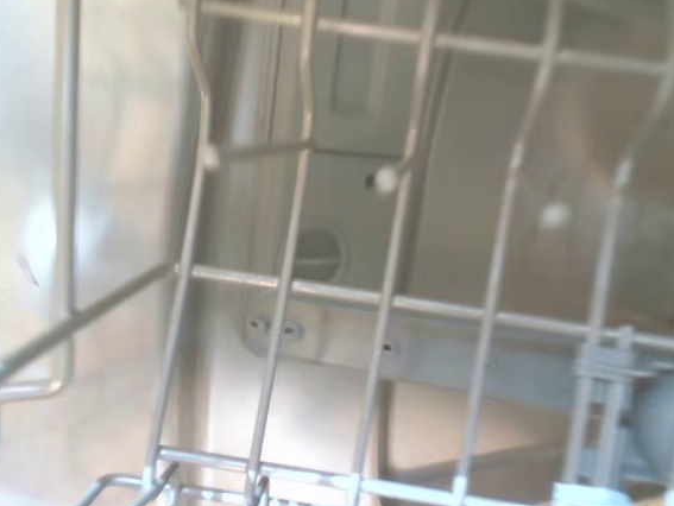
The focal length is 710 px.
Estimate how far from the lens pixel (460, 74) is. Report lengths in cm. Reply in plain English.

Pixel (460, 74) sits 33.2 centimeters from the camera.

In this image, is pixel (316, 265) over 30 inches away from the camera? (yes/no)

no

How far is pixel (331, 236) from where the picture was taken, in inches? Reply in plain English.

The estimated depth of pixel (331, 236) from the camera is 13.7 inches.

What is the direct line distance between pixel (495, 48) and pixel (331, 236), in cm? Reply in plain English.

A straight line from pixel (495, 48) to pixel (331, 236) would be 11.7 centimeters long.

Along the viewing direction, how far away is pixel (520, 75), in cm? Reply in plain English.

The distance from the camera to pixel (520, 75) is 33.4 centimeters.

